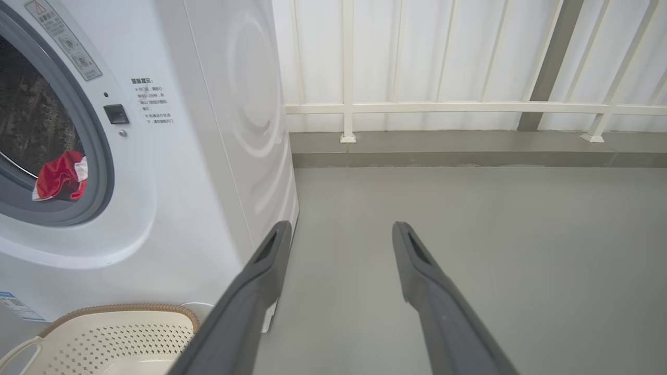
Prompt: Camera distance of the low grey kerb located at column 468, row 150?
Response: about 105.3 centimetres

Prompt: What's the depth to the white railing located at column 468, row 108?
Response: about 108.6 centimetres

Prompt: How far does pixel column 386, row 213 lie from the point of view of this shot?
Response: about 83.9 centimetres

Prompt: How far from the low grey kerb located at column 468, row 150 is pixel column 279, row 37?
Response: about 89.1 centimetres

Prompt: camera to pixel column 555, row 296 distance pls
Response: about 55.8 centimetres

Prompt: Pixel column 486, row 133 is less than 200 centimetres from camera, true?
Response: yes

